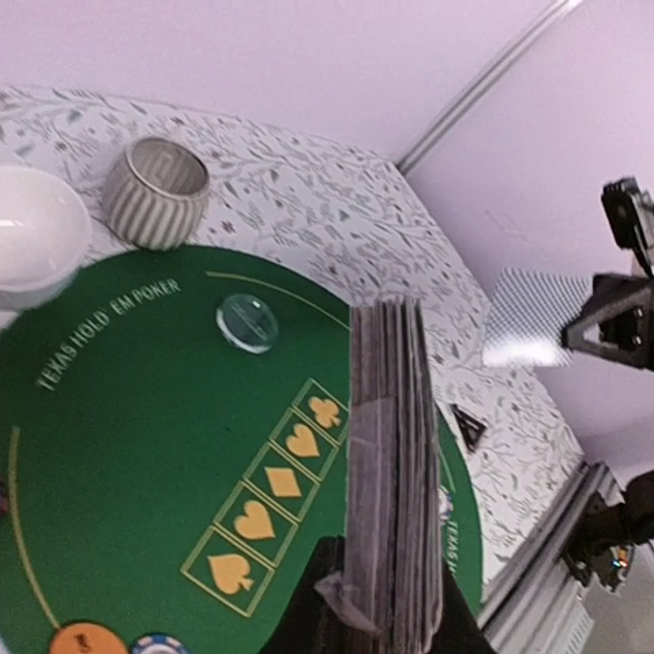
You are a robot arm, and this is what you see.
how much left or right till im lined up with the orange disc
Roughly is fine.
17 cm to the left.
How far forward until the jaws are level with the orange disc? Roughly is fine.
3 cm.
For alignment with the orange disc, how much vertical motion in the tool frame does the gripper need? Roughly is fine.
16 cm down.
